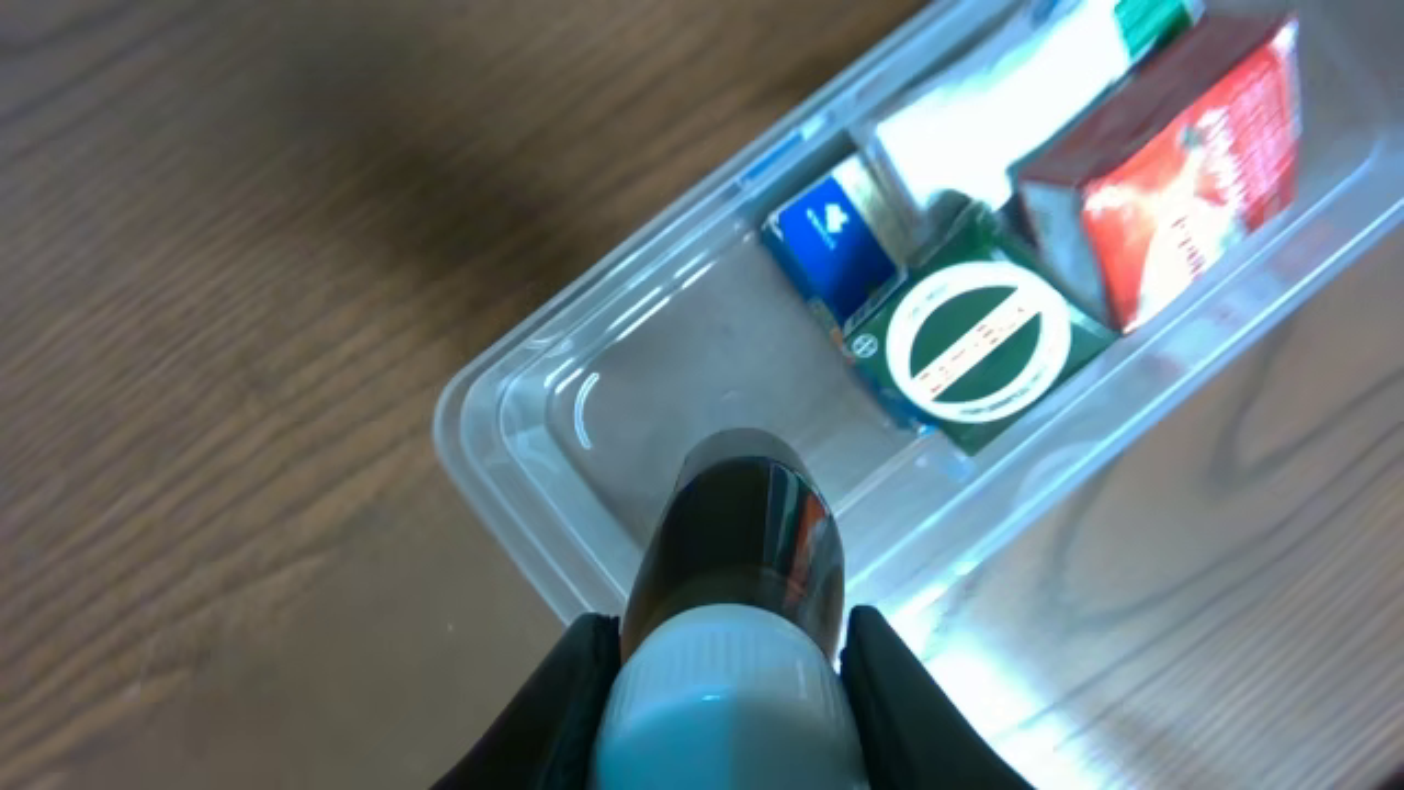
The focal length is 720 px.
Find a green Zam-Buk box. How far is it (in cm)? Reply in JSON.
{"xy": [977, 339], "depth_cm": 23.2}
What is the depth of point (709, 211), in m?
0.295
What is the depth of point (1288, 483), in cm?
31.3
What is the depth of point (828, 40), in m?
0.298
